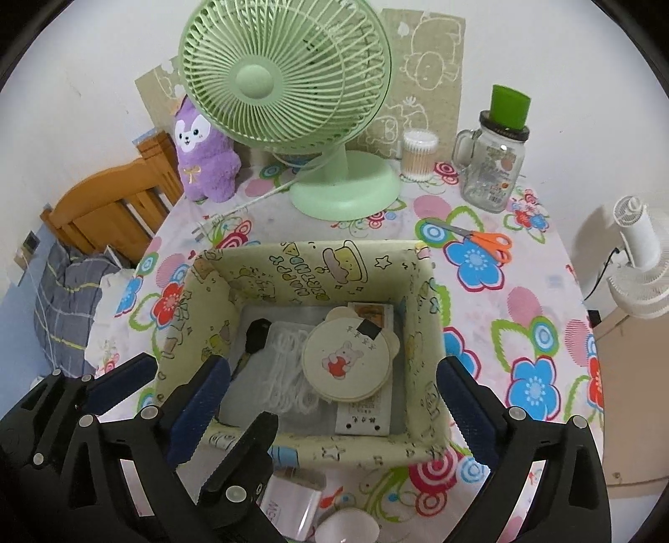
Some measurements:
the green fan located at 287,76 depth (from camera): 15 cm.
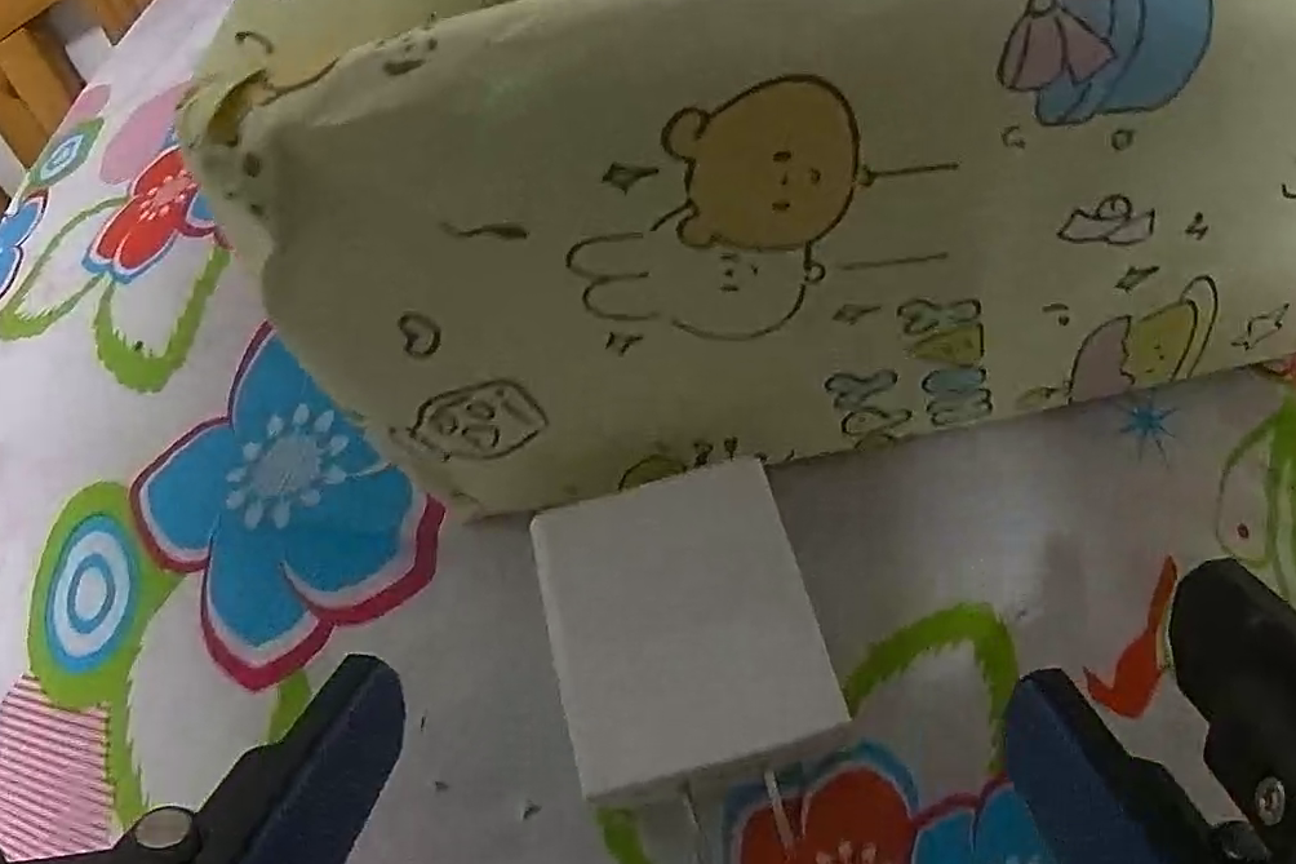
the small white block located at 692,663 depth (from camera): 11 cm.
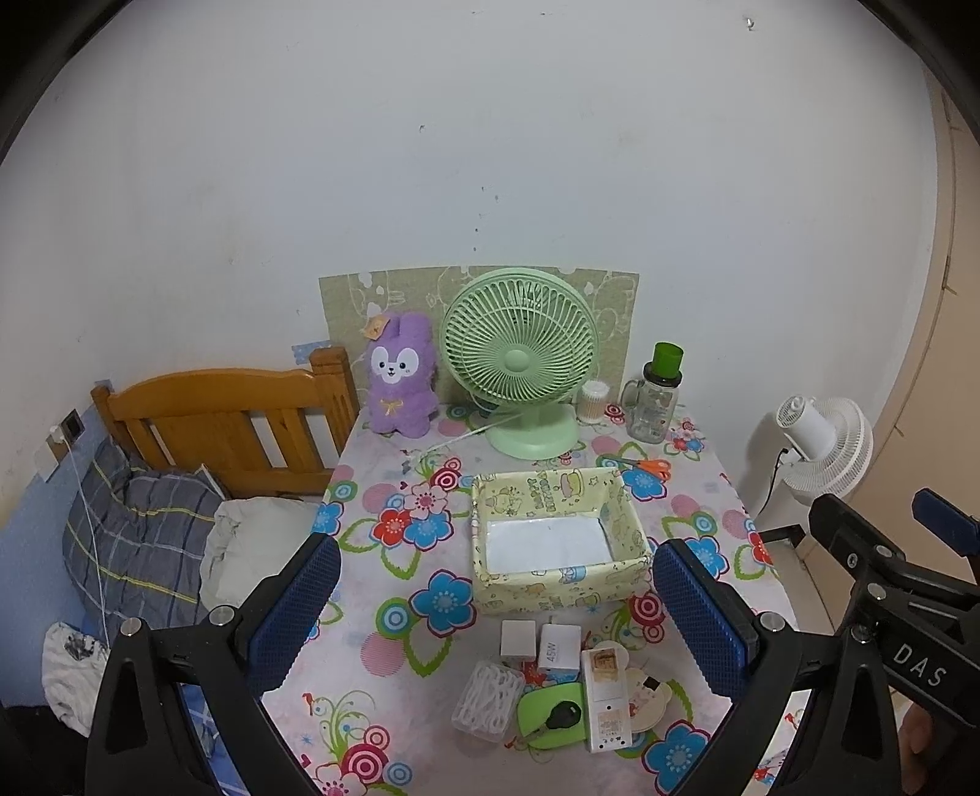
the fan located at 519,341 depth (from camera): 47 cm.
